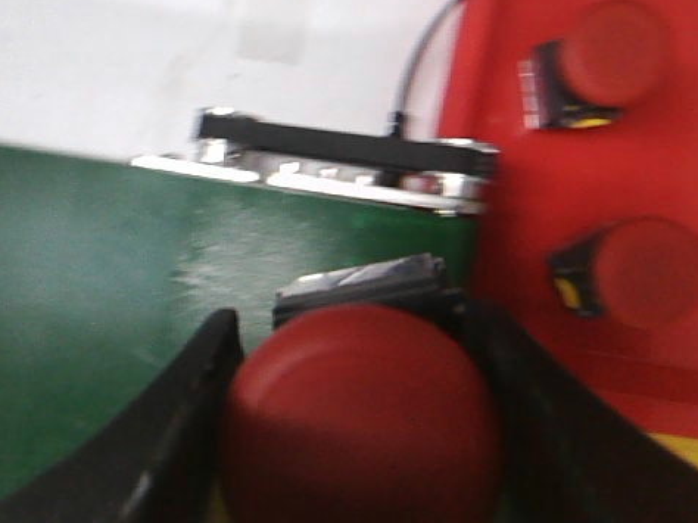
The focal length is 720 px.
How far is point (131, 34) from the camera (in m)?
0.34
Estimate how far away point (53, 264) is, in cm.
25.8
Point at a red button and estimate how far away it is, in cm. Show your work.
Position in the image: (614, 52)
Edges: (583, 97), (650, 9)
Size in the image = √((650 − 583)² + (97 − 9)²) = 111 px
Actual size ≈ 3.9 cm
Distance = focal length × actual size ÷ size in the image = 720 × 3.9 ÷ 111 = 25.3 cm
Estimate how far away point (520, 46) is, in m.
0.33
